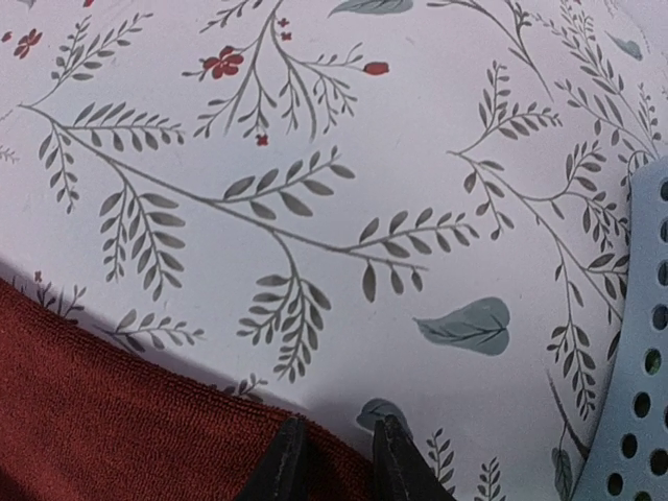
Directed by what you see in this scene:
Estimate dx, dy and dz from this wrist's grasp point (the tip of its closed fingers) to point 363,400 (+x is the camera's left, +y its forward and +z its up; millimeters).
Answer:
(-7, 4, 8)

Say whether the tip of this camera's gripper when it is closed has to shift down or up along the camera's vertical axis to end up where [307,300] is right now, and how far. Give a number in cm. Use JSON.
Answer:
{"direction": "up", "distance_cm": 3.8}

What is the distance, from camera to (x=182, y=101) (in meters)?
0.102

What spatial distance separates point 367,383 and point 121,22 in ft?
0.522

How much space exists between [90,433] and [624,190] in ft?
0.710

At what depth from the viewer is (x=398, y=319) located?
100 millimetres

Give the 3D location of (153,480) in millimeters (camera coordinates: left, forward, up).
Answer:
(59, 88, -75)

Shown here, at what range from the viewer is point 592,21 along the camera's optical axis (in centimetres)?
11.7

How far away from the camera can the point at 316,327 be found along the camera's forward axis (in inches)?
3.89

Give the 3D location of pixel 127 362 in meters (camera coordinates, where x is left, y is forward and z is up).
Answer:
(0.063, 0.092, -0.035)

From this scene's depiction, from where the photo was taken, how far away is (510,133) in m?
0.108

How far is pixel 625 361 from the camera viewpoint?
93 mm

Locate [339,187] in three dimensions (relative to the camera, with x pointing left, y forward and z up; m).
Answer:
(-0.001, 0.102, 0.018)

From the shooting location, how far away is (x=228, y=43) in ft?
0.342

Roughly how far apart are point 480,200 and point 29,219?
6.15 inches

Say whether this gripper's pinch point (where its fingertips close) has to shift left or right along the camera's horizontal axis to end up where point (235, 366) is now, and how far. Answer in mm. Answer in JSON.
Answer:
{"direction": "left", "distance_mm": 30}

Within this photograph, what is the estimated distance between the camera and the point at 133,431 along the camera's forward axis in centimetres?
8.9

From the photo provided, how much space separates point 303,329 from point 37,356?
0.309ft

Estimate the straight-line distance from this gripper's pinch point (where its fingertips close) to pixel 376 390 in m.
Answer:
0.016

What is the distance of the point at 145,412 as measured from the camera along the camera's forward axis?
0.091 m

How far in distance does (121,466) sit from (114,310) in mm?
53

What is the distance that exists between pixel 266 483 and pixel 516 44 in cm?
16.2
